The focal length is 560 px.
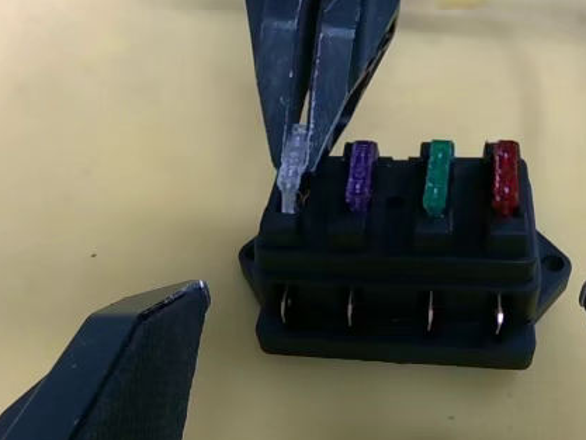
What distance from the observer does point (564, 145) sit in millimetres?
167

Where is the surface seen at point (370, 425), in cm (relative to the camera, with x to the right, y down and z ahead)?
(1.7, 4.6, 12.0)

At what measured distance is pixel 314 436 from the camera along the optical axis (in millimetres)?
119

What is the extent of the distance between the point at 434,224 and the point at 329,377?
0.148ft

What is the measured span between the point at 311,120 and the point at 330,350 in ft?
0.176

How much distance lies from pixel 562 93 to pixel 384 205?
0.100m

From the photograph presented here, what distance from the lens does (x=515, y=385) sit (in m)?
0.122

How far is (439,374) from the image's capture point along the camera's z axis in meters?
0.127

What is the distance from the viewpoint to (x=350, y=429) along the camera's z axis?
12.0 centimetres

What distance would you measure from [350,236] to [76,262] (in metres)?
0.083

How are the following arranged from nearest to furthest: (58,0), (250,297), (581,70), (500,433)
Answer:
1. (500,433)
2. (250,297)
3. (581,70)
4. (58,0)

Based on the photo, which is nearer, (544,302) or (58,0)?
(544,302)

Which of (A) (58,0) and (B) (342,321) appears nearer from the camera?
(B) (342,321)

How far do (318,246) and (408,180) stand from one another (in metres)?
0.027

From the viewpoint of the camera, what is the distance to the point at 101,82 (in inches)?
8.33

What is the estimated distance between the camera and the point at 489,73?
7.51 inches

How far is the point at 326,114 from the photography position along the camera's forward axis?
0.115 metres

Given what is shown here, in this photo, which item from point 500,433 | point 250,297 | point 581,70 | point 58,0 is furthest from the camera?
point 58,0

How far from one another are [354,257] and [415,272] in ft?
0.044

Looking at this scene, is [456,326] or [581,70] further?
[581,70]

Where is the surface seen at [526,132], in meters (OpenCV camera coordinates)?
(0.074, -0.028, 0.171)

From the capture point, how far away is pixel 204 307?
10.5 centimetres

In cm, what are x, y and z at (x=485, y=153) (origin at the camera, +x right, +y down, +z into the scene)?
(4.5, -1.5, 12.6)
